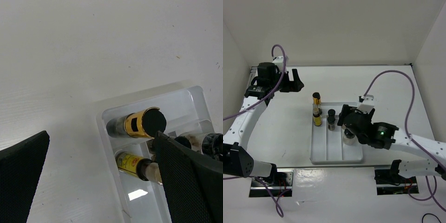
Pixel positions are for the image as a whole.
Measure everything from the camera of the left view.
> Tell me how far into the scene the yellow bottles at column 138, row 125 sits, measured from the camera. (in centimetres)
About 25.2 cm.
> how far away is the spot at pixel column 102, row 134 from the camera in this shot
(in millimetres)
387 mm.
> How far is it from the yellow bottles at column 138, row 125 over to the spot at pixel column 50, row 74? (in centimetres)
My estimate is 23.1 cm.
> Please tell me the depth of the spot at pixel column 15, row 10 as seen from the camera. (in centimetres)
The spot at pixel column 15, row 10 sits about 37.7 cm away.
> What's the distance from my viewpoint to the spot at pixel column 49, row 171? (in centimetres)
Roughly 35.5 cm from the viewpoint.
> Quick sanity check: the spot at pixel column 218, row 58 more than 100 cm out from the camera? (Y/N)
N
